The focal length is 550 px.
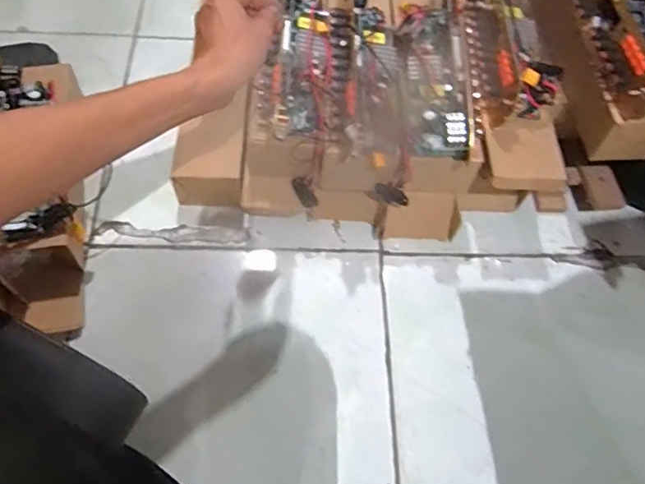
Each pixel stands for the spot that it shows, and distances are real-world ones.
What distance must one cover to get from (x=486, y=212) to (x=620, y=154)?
0.183 m

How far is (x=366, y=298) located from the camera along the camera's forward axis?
2.411ft

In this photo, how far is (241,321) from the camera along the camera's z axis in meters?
0.706

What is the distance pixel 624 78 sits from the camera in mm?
624

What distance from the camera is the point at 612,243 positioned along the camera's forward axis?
78.2 centimetres

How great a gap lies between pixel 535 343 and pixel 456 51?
37.9 cm

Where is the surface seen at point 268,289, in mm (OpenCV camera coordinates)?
(-72, 63, 728)

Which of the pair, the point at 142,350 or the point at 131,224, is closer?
the point at 142,350

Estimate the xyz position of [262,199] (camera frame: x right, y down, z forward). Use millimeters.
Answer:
(-79, -56, 714)

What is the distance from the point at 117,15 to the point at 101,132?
0.643 meters

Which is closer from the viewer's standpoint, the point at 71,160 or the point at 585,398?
the point at 71,160

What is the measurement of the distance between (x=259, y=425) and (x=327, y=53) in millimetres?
460

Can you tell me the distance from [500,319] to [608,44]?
0.359 m

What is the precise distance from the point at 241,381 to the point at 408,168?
1.084ft

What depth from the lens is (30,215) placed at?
2.090 feet

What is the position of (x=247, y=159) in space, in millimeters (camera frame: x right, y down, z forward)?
(-99, -110, 718)

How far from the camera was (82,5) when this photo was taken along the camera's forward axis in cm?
93.1

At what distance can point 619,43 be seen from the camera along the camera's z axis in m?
0.627

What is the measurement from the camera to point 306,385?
67.5cm

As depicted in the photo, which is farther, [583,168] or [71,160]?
[583,168]

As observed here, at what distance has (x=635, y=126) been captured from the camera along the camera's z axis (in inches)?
25.01

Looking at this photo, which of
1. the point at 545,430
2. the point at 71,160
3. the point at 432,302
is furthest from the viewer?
the point at 432,302

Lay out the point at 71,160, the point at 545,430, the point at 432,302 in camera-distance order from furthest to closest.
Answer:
1. the point at 432,302
2. the point at 545,430
3. the point at 71,160
